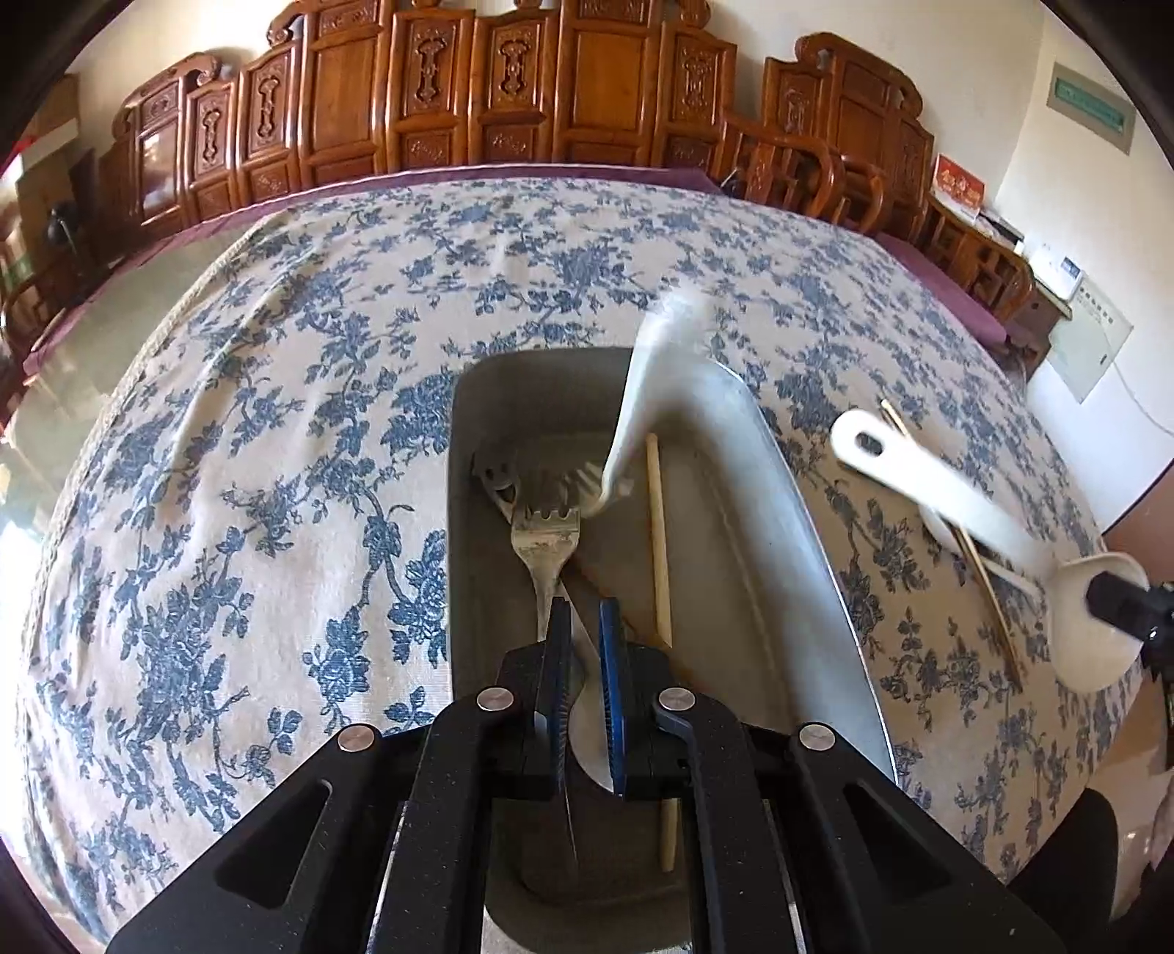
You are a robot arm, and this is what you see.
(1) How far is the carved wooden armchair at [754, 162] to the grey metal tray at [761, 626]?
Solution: Straight line: 109.5 cm.
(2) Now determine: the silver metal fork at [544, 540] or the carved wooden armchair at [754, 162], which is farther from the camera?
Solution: Looks like the carved wooden armchair.
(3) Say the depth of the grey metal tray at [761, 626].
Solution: The depth is 17.7 cm.
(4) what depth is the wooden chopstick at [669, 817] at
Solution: Close to 12.8 cm.
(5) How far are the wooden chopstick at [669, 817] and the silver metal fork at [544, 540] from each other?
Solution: 11.6 cm or so.
